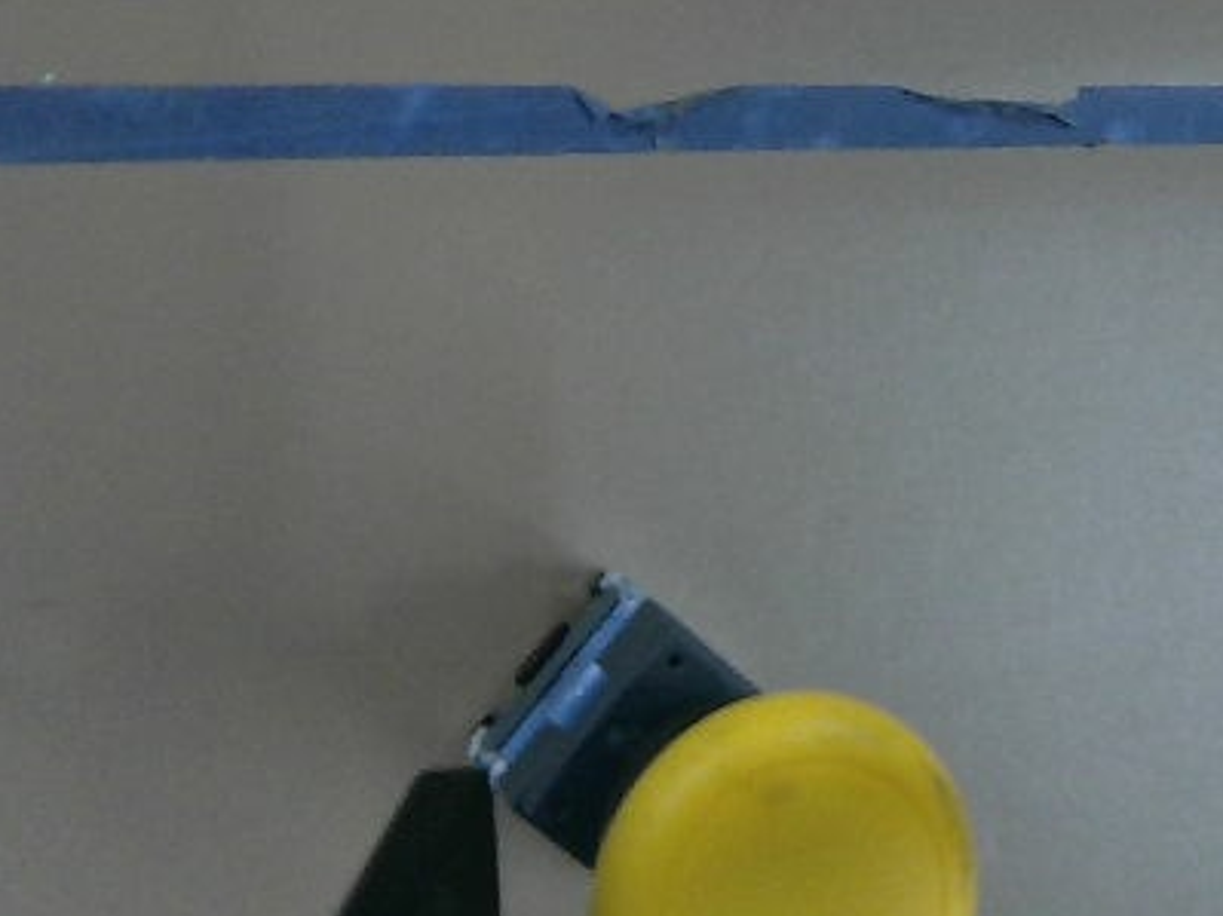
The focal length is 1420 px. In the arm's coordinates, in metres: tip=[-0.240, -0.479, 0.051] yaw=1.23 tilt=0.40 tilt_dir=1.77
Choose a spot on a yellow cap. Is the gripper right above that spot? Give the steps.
Yellow cap: pixel (789, 859)
Spot straight below the gripper: (915, 799)
Offset right in the picture ≈ -0.015 m
Offset up in the picture ≈ -0.005 m
Picture right, in the arm's axes = (cos(yaw), sin(yaw)) = (cos(1.23), sin(1.23)) = (0.334, 0.942)
Picture up, in the arm's axes = (-sin(yaw), cos(yaw)) = (-0.942, 0.334)
Move = offset right · picture right + offset up · picture up = -0.015 · (0.334, 0.942) + (-0.005) · (-0.942, 0.334) = (0.000, -0.016) m
Target = tip + move = (-0.240, -0.479) + (0.000, -0.016) = (-0.240, -0.495) m
Length of the move = √(0.000² + (-0.016)²) = 0.016 m
Lined up (within 0.02 m)? 0.016 < 0.02, so yes
